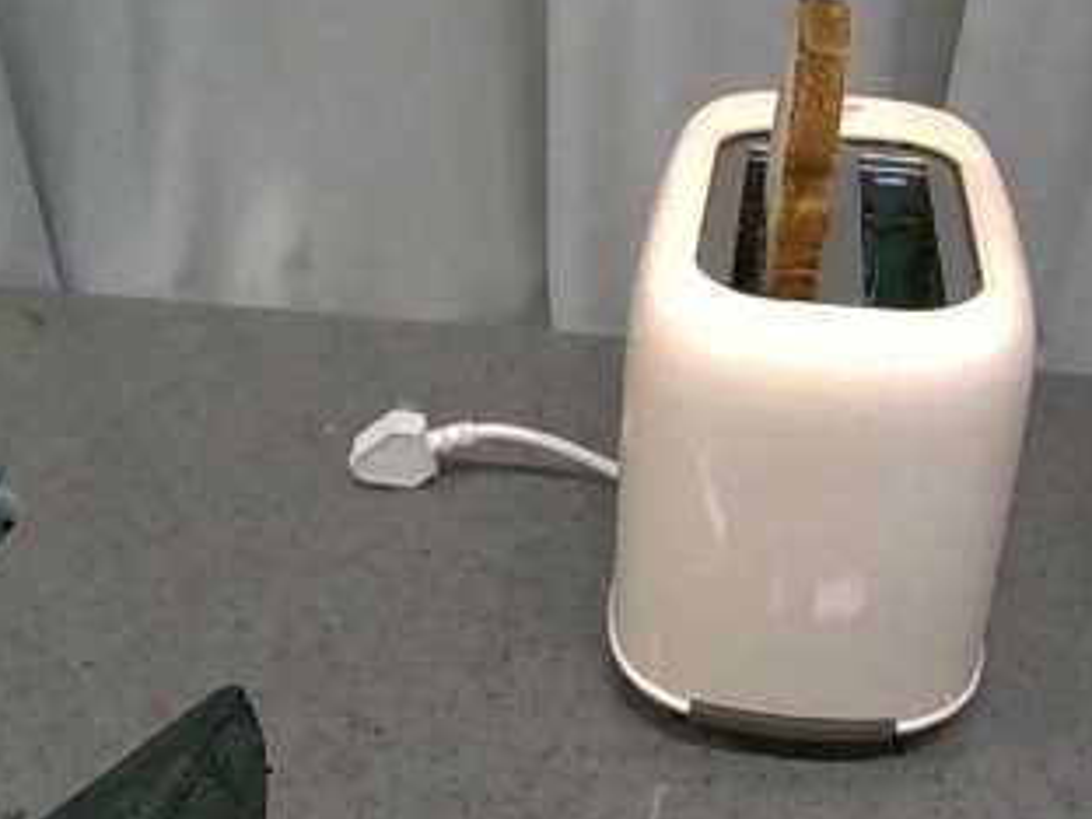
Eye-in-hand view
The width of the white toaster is 4.9 inches.
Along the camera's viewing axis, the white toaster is 16.8 inches out.
